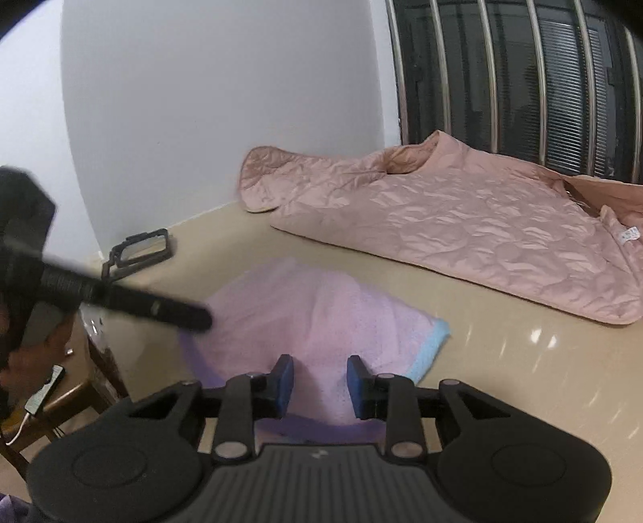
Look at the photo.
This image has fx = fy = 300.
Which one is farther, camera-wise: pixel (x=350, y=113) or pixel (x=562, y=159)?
pixel (x=350, y=113)
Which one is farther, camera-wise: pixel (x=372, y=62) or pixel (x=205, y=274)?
pixel (x=372, y=62)
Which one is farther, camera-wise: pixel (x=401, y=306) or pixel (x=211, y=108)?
pixel (x=211, y=108)
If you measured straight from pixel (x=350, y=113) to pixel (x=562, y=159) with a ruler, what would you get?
0.612 metres
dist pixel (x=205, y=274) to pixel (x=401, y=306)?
0.243 metres
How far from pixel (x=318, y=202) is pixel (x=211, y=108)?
0.316 metres
